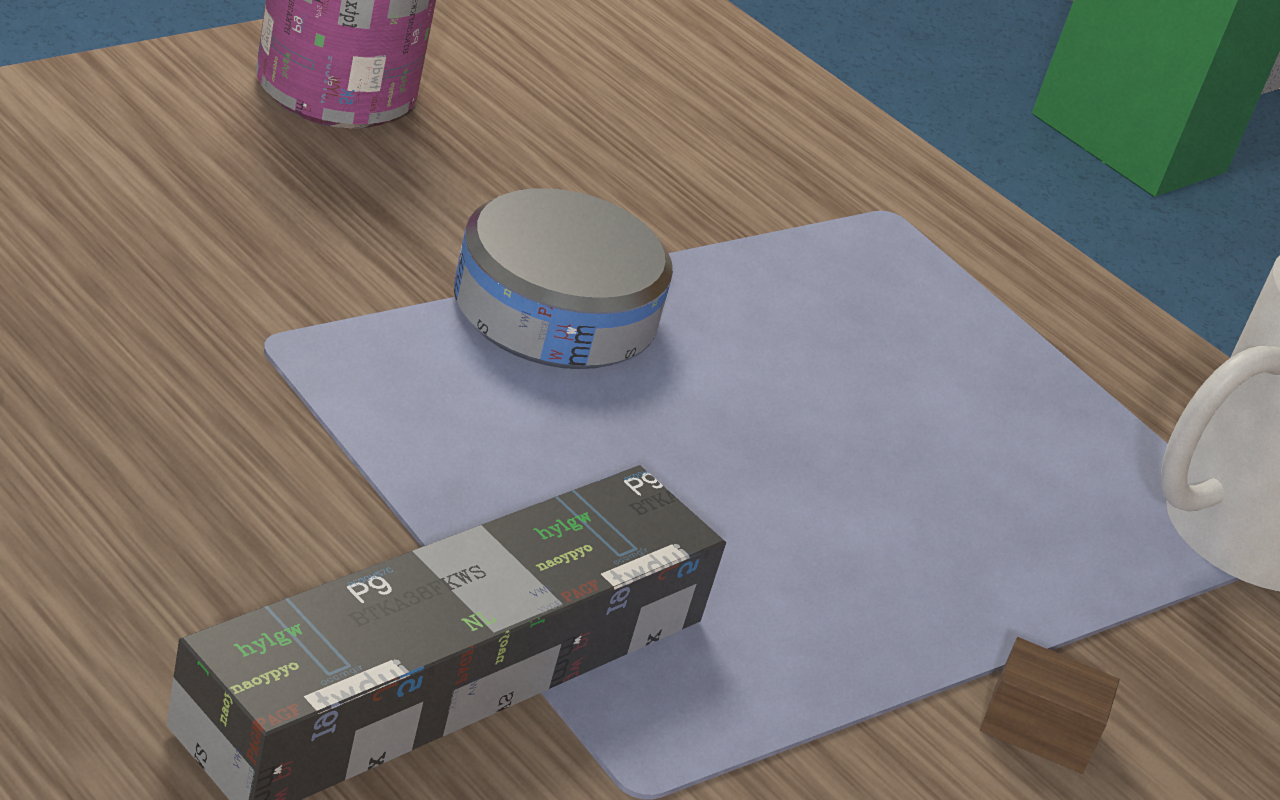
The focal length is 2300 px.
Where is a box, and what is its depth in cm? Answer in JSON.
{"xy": [438, 637], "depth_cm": 71.3}
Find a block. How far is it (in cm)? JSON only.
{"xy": [1050, 705], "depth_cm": 78.1}
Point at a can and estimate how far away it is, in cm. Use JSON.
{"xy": [562, 278], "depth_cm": 89.6}
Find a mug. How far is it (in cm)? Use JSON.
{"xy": [1233, 454], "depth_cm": 88.2}
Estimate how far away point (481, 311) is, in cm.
90.4
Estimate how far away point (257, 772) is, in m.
0.67
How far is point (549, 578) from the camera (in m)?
0.75
